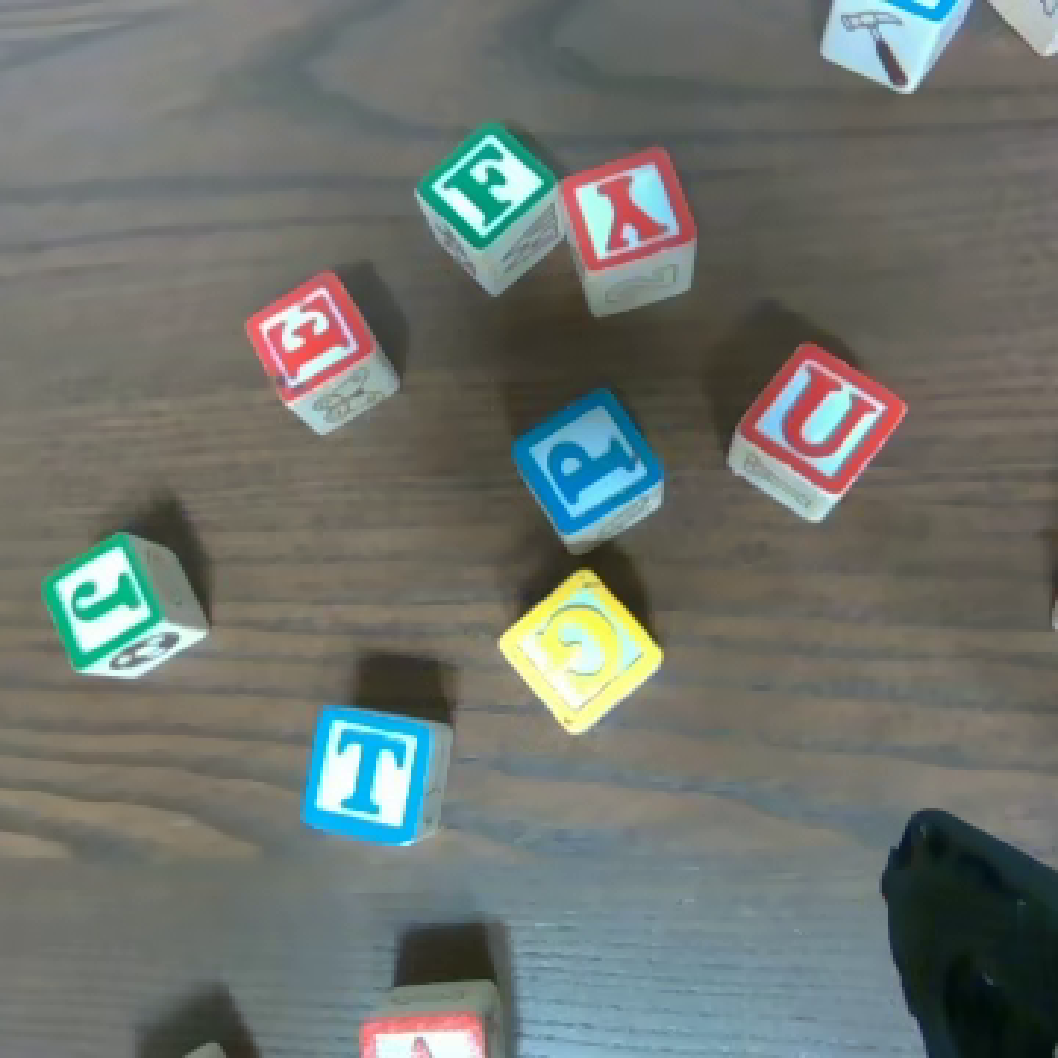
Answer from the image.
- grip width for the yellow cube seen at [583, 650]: 2.9 cm
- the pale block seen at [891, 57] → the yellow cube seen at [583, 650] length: 18.8 cm
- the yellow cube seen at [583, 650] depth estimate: 23.3 cm
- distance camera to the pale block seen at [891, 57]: 26.4 cm
